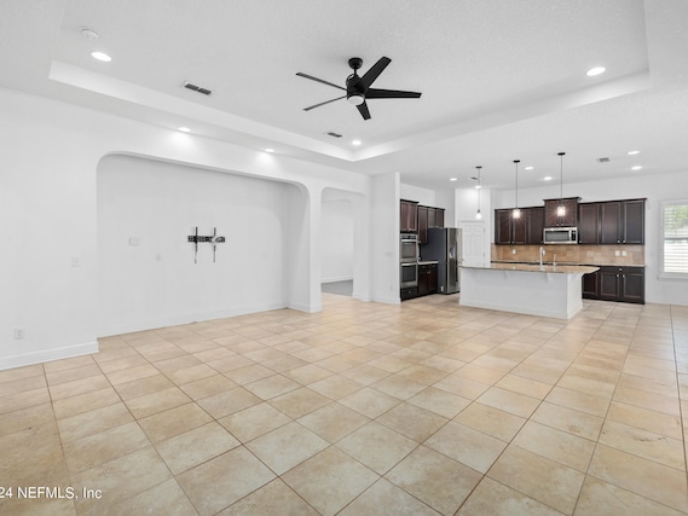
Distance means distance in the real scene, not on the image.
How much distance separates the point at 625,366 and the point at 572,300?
295 cm

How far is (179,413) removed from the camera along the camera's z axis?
111 inches

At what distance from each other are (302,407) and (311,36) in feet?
10.6

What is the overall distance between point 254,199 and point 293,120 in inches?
85.5

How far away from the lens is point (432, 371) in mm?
3617

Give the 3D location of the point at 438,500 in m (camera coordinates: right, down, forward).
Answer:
(0.51, 1.30, 1.82)

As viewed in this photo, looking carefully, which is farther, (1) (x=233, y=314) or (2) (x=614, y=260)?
(2) (x=614, y=260)

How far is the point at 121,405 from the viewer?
2983 mm

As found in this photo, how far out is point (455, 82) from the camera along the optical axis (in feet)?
12.6

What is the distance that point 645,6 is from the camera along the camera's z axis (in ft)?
7.47

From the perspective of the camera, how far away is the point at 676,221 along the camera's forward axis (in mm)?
7300

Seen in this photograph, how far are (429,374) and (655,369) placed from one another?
2497 mm

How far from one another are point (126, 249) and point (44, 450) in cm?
343

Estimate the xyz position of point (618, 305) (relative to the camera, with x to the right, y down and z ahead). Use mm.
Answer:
(6123, 1052, 7435)

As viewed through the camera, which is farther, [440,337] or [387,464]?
[440,337]

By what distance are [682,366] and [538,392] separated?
6.66 feet

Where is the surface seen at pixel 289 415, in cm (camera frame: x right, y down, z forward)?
(-43, 126, 276)

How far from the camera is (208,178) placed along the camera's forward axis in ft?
20.0

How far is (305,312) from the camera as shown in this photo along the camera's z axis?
6.88 m

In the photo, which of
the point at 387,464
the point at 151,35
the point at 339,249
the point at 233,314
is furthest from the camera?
the point at 339,249

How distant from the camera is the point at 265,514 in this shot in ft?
5.80

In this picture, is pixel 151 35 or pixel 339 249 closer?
pixel 151 35

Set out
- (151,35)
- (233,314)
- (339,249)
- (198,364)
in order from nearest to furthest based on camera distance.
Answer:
(151,35) → (198,364) → (233,314) → (339,249)
